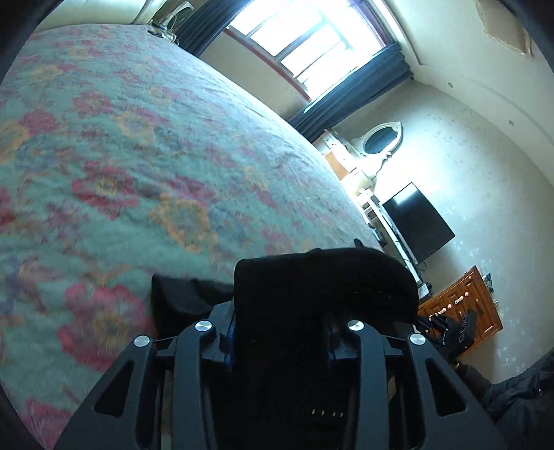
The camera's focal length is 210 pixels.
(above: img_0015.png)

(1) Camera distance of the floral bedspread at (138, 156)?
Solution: The floral bedspread at (138, 156) sits about 21.1 centimeters away.
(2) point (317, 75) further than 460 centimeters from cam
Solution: no
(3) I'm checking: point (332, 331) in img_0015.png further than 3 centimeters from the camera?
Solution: yes
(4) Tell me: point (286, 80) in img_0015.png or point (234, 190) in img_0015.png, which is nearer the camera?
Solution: Point (234, 190) in img_0015.png, by the look of it.
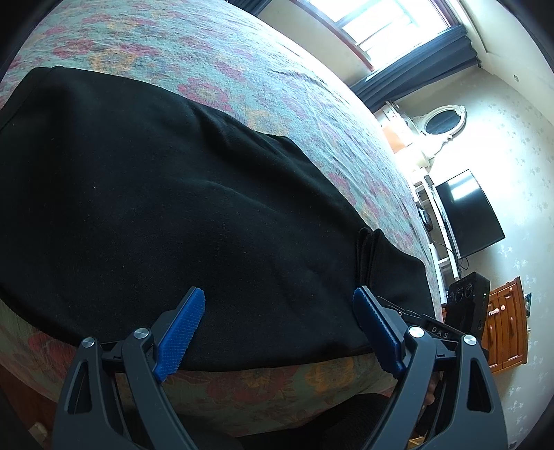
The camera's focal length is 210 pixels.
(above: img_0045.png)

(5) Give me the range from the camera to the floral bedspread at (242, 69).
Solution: Around 31.6 centimeters.
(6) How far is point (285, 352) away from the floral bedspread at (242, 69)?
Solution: My estimate is 44.1 centimeters.
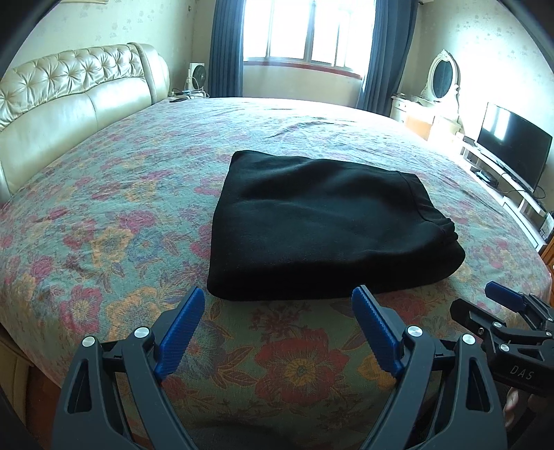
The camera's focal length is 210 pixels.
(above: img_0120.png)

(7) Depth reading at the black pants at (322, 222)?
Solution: Looks like 21.1 centimeters.
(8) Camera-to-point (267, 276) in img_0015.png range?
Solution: 9.7 centimeters.
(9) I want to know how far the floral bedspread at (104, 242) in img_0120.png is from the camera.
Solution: 22.7 centimeters from the camera.
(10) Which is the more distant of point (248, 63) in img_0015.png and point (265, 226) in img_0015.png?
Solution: Looks like point (248, 63) in img_0015.png.
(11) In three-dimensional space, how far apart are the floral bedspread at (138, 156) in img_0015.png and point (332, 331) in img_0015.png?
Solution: Close to 27.2 centimeters.
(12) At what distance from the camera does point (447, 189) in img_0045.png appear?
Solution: About 160.7 centimeters.
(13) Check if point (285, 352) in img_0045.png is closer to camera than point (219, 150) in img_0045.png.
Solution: yes
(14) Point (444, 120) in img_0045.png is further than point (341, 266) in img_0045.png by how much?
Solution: Point (444, 120) in img_0045.png is farther by 168.7 centimeters.
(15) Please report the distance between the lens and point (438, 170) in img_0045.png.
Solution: Roughly 189.3 centimeters from the viewpoint.
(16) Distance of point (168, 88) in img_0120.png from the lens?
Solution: About 136.5 centimeters.
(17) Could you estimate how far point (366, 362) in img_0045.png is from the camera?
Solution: Approximately 21.3 centimeters.
